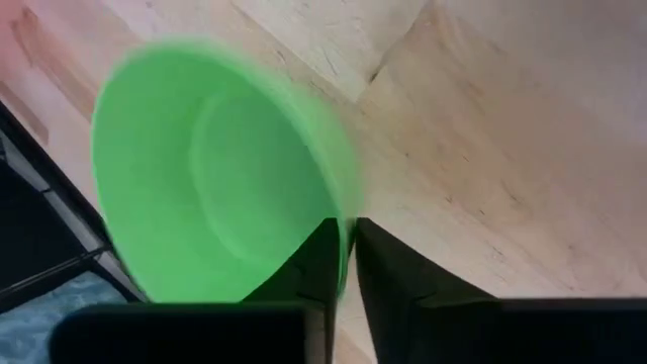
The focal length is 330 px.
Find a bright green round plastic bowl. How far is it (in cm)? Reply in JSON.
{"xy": [225, 167], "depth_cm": 15.7}
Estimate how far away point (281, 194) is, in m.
0.148
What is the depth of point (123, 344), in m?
0.034
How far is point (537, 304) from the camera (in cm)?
3.6
